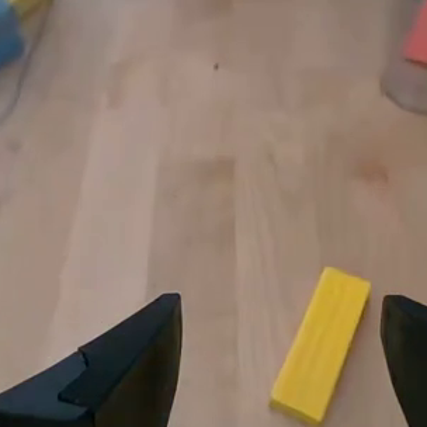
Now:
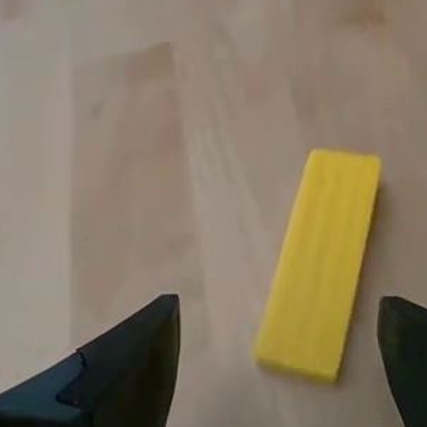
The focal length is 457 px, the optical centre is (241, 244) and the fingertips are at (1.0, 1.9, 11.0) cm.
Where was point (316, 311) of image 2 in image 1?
[315, 377]
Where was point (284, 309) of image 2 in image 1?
[294, 372]
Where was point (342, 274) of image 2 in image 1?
[334, 356]
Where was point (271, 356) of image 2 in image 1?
[281, 399]
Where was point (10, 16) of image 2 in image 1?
[114, 106]
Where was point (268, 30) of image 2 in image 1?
[305, 167]
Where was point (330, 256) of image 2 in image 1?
[329, 343]
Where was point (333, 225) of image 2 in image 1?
[334, 323]
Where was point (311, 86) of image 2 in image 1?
[330, 218]
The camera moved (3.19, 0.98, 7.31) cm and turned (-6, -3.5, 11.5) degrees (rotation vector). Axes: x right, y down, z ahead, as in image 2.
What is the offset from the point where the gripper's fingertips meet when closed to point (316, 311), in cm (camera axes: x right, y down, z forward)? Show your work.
Same point in image 1: (315, 377)
Lens distortion: small
With the camera's turn undone = (315, 377) rotated by (6, 3.5, -11.5) degrees = (362, 308)
Shift in x = 362 − 316 = 46 px
Pixels from centre = 362 − 241 = 121 px
Depth = (focal length × move right − pixels from centre × move ahead) ÷ shift = (457 × 3.19 − 121 × 7.31) ÷ 46 = (1457.83 − 884.51) ÷ 46 = 573.32 ÷ 46 = 12.5 cm
Right of the camera = (x − centre x) × depth ÷ focal length = (316 − 241) × 12.5 ÷ 457 = 2.1 cm
Down from the camera = (y − centre y) × depth ÷ focal length = (311 − 244) × 12.5 ÷ 457 = 1.8 cm
From the fingertips = (right, down, depth) − fingertips = (2.1, 1.8, 12.5) − (1.0, 1.9, 11.0) = (1.1, -0.1, 1.5) cm
Between the fingers? maybe
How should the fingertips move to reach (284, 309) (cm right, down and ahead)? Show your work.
Same point in image 1: (294, 372)
Lens distortion: small
With the camera's turn undone = (294, 372) rotated by (6, 3.5, -11.5) degrees = (340, 307)
Shift in x = 340 − 284 = 56 px
Pixels from centre = 340 − 241 = 99 px
Depth = (focal length × move right − pixels from centre × move ahead) ÷ shift = (457 × 3.19 − 99 × 7.31) ÷ 56 = (1457.83 − 723.69) ÷ 56 = 734.14 ÷ 56 = 13.1 cm
Right of the camera = (x − centre x) × depth ÷ focal length = (284 − 241) × 13.1 ÷ 457 = 1.2 cm
Down from the camera = (y − centre y) × depth ÷ focal length = (309 − 244) × 13.1 ÷ 457 = 1.9 cm
From the fingertips = (right, down, depth) − fingertips = (1.2, 1.9, 13.1) − (1.0, 1.9, 11.0) = (0.2, 0.0, 2.1) cm
Between the fingers? no
